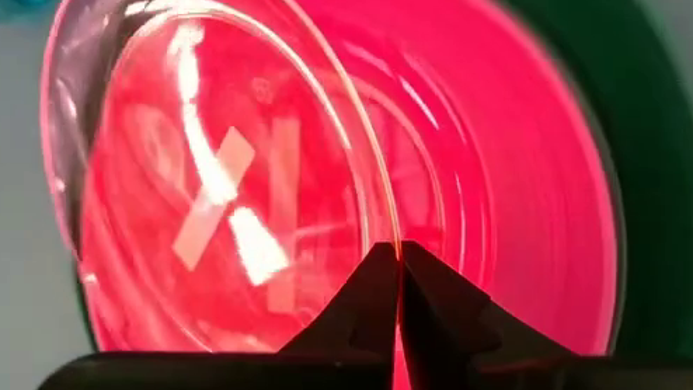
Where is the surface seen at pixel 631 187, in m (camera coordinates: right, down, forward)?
(0.086, -0.002, 0.135)

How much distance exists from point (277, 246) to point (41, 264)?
0.24 m

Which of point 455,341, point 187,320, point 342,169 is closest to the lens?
point 455,341

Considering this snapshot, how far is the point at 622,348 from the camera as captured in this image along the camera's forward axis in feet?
0.44

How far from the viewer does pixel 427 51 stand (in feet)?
0.49

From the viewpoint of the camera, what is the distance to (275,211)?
13.8cm

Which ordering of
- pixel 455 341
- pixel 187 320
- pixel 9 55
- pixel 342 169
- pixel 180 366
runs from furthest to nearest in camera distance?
pixel 9 55
pixel 187 320
pixel 342 169
pixel 455 341
pixel 180 366

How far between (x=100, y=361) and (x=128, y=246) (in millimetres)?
138

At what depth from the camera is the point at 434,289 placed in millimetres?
78

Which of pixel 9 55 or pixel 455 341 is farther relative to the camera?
pixel 9 55

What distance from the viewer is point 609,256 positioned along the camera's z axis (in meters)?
0.14

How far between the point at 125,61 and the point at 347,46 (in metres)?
0.07

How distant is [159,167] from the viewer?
15.1 cm

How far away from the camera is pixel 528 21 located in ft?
0.46

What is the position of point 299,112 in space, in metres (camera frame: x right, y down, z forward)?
(-0.014, -0.024, 0.132)

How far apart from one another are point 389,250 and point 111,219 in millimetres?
113

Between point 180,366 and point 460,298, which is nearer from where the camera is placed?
point 180,366

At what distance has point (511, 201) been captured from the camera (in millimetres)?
146

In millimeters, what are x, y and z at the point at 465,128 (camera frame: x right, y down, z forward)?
(39, -22, 149)

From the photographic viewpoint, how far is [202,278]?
148 mm

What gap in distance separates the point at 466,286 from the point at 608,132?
0.290 ft

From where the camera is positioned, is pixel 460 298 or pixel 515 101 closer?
pixel 460 298

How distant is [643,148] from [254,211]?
119 mm
